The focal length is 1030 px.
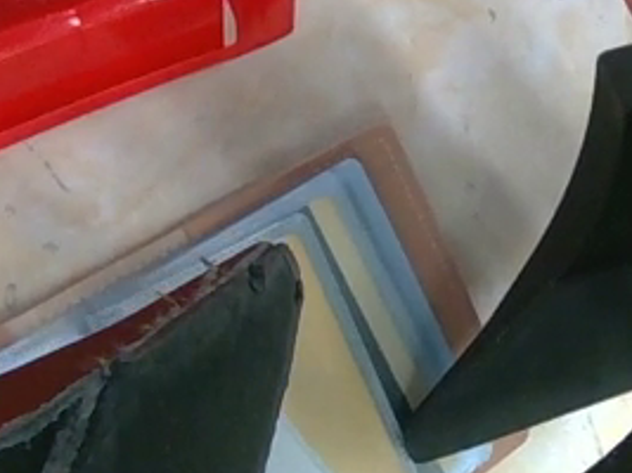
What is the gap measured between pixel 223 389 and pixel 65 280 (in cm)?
13.8

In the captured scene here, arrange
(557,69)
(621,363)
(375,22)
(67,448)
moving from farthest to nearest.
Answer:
1. (557,69)
2. (375,22)
3. (621,363)
4. (67,448)

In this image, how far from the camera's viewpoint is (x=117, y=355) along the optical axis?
4.28 inches

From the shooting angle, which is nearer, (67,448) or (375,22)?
(67,448)

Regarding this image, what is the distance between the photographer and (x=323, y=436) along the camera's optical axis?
0.269 m

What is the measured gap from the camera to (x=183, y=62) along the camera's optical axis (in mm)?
231

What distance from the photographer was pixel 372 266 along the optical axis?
0.909ft

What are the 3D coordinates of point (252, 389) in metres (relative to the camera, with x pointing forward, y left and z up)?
(0.138, 0.007, -0.019)

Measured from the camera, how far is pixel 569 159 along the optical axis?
0.996 feet

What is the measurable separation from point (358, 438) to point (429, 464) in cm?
2.2

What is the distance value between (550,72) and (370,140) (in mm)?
62

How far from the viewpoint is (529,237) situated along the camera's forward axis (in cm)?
30.0

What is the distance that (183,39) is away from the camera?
226 mm

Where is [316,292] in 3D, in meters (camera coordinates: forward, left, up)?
(0.273, -0.001, -0.014)

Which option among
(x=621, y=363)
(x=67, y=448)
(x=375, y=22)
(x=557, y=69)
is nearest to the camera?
(x=67, y=448)

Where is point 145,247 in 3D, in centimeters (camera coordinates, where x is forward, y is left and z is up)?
(26.4, 3.8, -0.2)

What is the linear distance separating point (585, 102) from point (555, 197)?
0.031 meters

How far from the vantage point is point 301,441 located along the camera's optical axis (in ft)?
0.868

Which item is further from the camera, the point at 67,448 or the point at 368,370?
the point at 368,370

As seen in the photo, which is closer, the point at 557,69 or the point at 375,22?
the point at 375,22

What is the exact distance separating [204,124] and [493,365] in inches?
3.65

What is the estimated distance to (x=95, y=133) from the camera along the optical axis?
25.8 cm

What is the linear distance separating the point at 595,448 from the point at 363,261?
0.330ft
